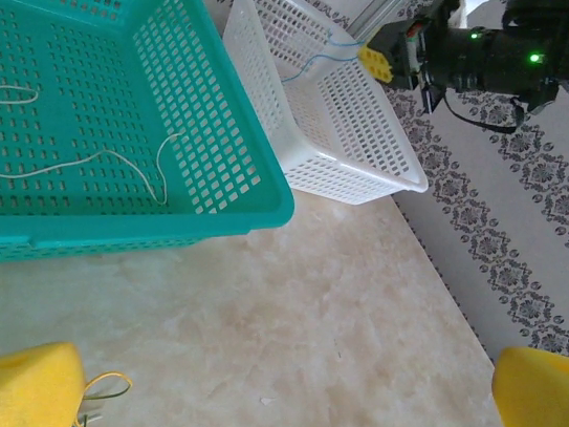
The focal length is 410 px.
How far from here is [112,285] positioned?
316 millimetres

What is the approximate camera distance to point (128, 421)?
272 millimetres

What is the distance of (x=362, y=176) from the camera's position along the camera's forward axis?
0.497 m

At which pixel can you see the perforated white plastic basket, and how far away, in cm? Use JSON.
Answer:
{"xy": [354, 140], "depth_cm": 65.0}

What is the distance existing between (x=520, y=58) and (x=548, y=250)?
0.412 m

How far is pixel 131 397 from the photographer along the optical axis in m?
0.281

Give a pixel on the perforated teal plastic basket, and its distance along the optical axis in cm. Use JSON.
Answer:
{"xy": [218, 140], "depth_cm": 38.1}

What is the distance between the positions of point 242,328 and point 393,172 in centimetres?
33.5

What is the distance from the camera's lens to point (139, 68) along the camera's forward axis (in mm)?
452

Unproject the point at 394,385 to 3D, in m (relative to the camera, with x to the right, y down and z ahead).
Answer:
(0.124, 0.194, 0.463)

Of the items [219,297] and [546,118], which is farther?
[546,118]

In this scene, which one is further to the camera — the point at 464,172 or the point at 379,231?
the point at 464,172

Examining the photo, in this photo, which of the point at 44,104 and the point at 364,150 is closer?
the point at 44,104

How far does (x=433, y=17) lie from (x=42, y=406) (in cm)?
42.6

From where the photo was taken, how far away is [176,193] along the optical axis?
0.398 meters

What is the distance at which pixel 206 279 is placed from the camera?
377mm

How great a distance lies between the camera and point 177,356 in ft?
1.046

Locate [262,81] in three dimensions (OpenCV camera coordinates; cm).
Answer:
(-2.5, -15.1, 47.3)

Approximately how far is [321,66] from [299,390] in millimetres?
540
